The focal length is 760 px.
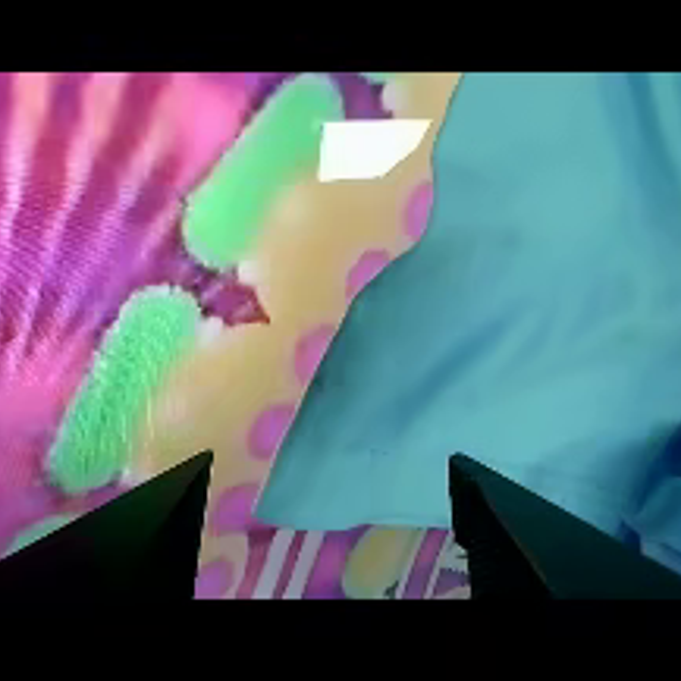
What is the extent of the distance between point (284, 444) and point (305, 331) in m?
0.037

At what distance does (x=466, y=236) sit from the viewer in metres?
0.247

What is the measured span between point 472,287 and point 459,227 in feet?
0.080

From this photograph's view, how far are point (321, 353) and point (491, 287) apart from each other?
7.2 centimetres

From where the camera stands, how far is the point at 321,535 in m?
0.258

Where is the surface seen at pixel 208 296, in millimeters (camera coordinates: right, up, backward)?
(-34, 11, -195)

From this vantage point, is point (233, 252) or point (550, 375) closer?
point (233, 252)

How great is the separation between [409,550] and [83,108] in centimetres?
20.4

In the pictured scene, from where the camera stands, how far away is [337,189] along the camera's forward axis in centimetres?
20.8

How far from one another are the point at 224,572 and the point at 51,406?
3.41 inches

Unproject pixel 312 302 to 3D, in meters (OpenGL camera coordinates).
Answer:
(-0.008, 0.011, -0.217)

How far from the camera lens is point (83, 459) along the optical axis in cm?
19.0

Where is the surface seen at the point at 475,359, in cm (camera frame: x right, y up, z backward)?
(4.9, -0.7, -27.5)

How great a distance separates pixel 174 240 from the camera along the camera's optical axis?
0.183 metres

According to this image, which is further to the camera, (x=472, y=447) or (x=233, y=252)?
(x=472, y=447)

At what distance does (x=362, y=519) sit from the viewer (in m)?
0.269

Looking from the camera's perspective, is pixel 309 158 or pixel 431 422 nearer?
pixel 309 158

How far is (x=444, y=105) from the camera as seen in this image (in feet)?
0.720

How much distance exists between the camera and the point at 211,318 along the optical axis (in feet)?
0.650

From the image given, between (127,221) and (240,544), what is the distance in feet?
0.367

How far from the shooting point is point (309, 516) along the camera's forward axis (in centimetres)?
25.1
